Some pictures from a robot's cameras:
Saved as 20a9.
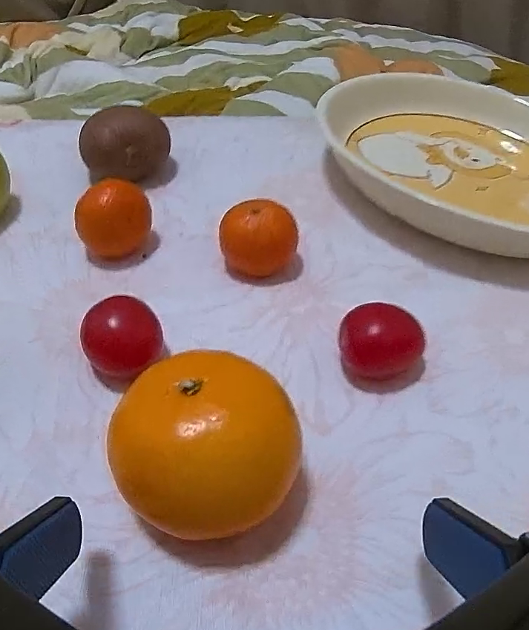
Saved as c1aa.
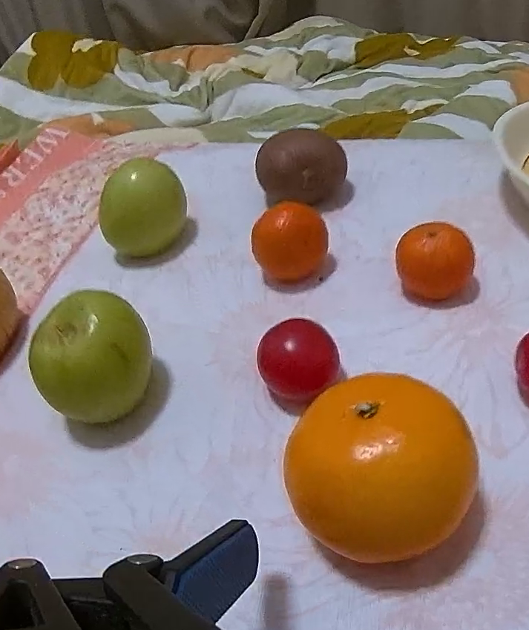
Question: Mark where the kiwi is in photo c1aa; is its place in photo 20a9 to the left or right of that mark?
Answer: left

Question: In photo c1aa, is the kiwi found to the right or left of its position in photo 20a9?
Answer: right

